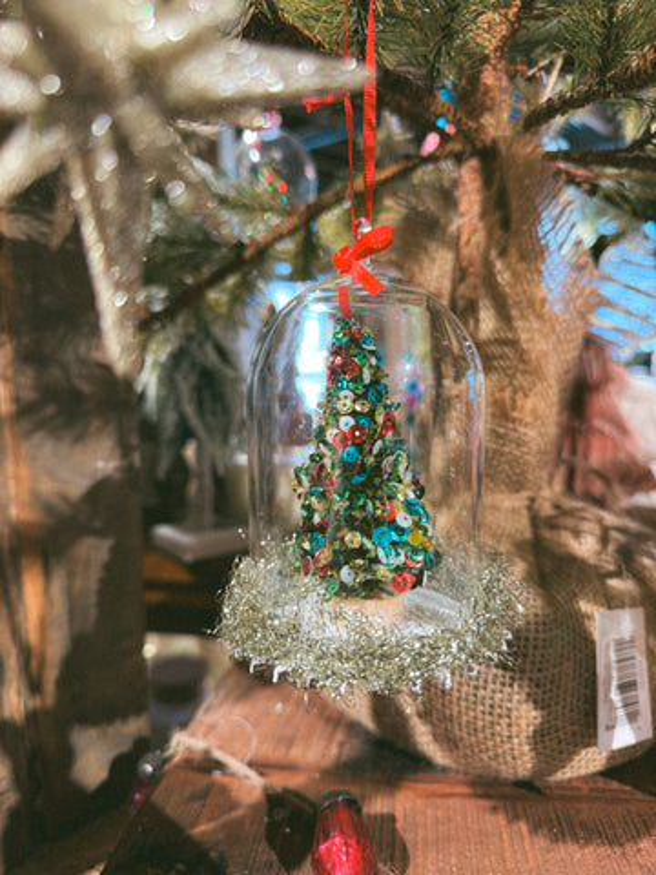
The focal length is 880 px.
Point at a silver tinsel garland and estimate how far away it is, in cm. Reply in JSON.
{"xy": [369, 638], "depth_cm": 23.9}
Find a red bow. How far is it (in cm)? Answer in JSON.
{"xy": [363, 252], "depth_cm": 25.6}
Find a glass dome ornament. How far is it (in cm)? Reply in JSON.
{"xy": [367, 494], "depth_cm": 27.3}
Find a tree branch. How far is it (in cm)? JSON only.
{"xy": [270, 237], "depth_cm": 33.4}
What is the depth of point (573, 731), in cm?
31.4
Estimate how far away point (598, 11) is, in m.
0.238
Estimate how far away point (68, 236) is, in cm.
32.7
